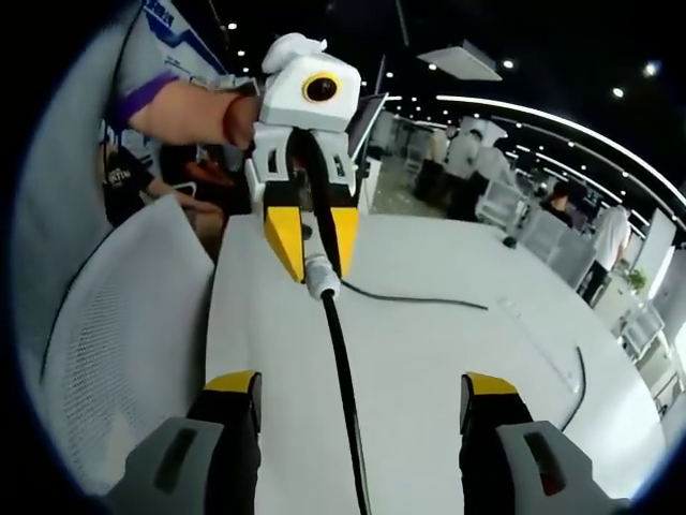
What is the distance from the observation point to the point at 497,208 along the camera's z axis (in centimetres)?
246.7

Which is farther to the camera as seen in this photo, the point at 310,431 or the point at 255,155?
the point at 310,431

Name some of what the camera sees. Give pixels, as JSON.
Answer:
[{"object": "cable", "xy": [340, 366]}]

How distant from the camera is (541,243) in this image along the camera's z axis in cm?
86.2

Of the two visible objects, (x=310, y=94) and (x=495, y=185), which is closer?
(x=310, y=94)

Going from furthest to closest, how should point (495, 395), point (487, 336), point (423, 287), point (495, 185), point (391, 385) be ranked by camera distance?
point (495, 185) > point (423, 287) > point (487, 336) > point (391, 385) > point (495, 395)

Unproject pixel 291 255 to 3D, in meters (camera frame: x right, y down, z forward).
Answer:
(-0.037, -0.007, 0.133)

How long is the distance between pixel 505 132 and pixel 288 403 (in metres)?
5.806

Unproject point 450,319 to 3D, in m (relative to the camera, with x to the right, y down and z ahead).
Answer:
(0.179, 0.095, 0.380)

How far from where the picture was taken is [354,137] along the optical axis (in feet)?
1.988

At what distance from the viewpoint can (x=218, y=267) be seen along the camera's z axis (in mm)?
377

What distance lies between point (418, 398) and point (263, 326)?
0.230 metres

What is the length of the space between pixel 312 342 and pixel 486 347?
0.960 feet

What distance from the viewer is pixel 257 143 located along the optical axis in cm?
14.5

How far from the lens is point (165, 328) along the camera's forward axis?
0.207 m

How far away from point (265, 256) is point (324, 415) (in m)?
0.320

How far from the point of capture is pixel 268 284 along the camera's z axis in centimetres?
36.9

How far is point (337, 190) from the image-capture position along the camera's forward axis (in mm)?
162
